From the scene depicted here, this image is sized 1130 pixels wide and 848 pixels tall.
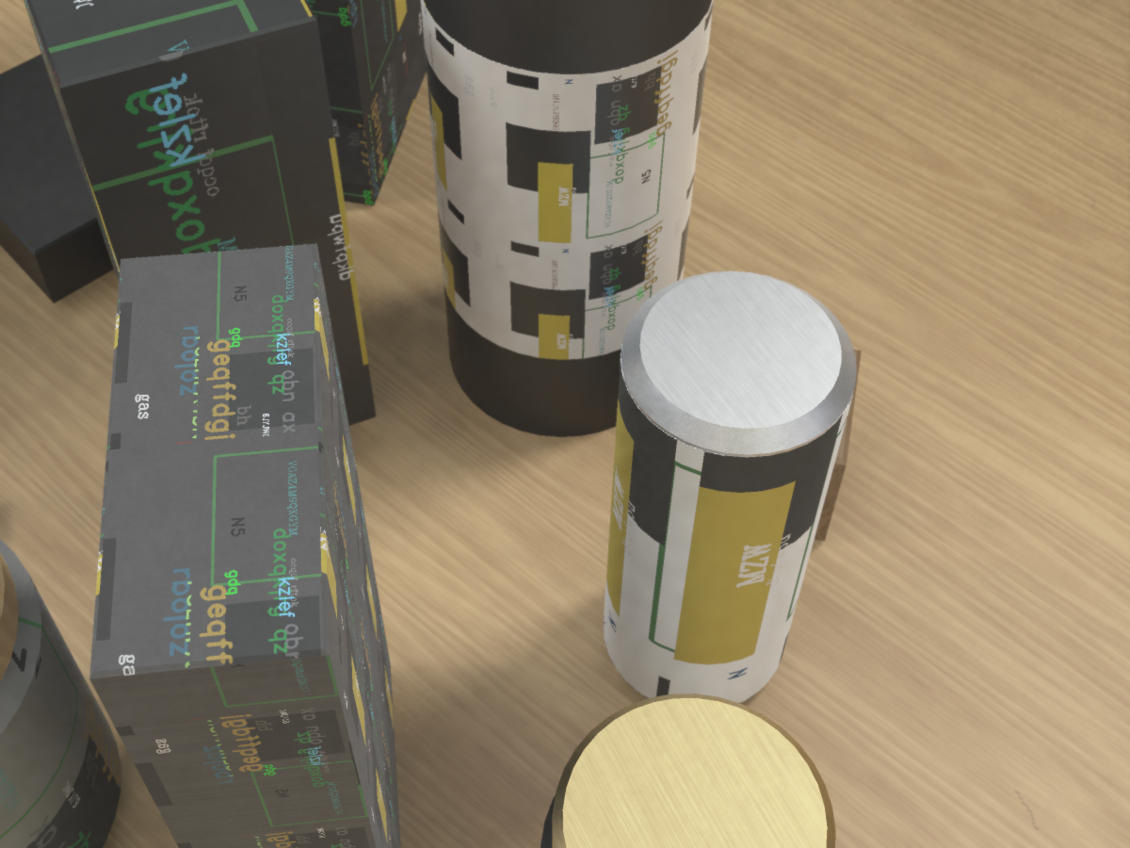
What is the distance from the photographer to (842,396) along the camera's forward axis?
1.090 ft

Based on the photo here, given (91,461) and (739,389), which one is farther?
(91,461)

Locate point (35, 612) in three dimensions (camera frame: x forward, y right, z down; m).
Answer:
(0.347, -0.122, 0.043)

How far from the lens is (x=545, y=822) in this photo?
31.4 cm

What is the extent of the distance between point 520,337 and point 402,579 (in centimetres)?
8.1

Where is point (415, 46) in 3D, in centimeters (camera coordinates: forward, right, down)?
(56.7, -5.6, -14.2)

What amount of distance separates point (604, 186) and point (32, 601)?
176 mm

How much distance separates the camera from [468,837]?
1.338 ft

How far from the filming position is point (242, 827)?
0.963ft

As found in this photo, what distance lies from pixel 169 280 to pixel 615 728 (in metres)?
0.125

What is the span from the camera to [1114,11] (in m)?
0.618

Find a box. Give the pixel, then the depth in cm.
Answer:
(208, 138), 37.5 cm

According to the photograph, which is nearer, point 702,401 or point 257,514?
point 257,514

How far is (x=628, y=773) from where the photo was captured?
0.299 m

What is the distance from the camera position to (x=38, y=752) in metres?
0.349

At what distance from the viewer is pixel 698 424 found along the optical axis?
0.325 meters

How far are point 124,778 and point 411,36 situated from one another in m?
0.287
